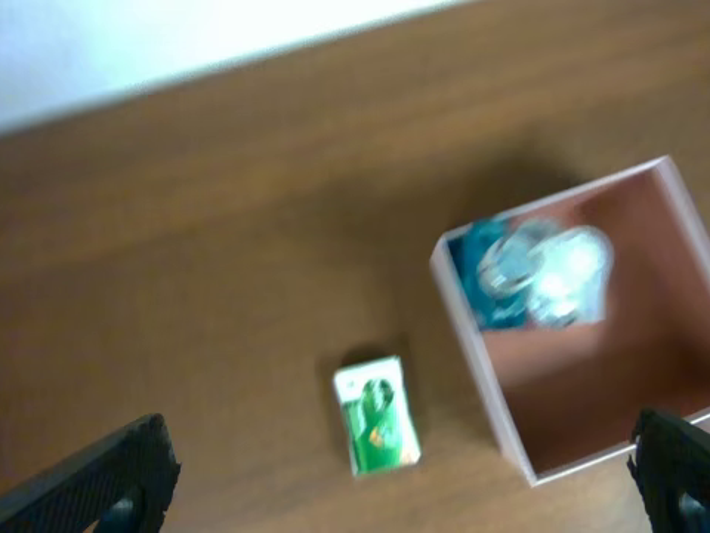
Operator: Along the approach direction, how far must the gripper still advance to reach the green packet seen at 370,385?
Robot: 25.2 centimetres.
Operator: The green packet seen at 370,385 — left of the gripper or not? Yes or no?
Robot: Yes.
